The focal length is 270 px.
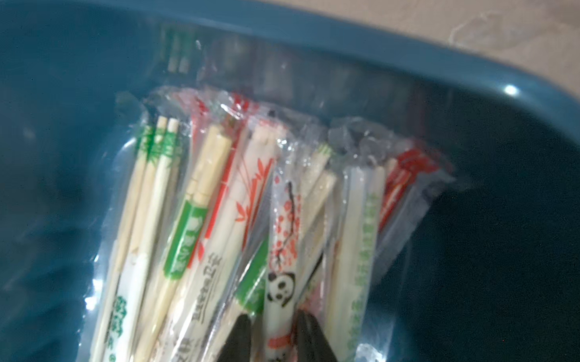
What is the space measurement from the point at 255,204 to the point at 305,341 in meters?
0.043

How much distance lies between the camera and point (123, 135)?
102mm

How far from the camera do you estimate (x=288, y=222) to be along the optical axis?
0.084 m

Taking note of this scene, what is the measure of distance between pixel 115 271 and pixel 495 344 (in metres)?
0.128

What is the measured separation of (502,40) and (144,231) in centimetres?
15.3

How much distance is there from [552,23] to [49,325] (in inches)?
8.79

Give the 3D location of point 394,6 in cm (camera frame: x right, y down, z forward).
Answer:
(4.1, -6.4, 10.8)

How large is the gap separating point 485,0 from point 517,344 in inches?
4.37

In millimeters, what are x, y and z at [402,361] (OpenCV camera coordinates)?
(46, 70, 113)

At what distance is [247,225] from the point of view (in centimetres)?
9.5

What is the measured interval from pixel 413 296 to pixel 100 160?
5.30 inches

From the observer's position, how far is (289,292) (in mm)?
84

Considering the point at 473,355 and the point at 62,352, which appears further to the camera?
the point at 62,352

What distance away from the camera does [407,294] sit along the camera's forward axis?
0.111 meters

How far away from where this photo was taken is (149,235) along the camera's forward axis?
0.097 metres

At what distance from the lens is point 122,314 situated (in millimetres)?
96

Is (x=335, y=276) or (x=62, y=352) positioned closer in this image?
(x=335, y=276)

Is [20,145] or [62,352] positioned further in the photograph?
[62,352]

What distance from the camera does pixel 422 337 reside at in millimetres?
106

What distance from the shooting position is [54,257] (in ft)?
0.313

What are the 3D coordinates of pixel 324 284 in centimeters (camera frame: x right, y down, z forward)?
(1.1, 3.0, 8.5)
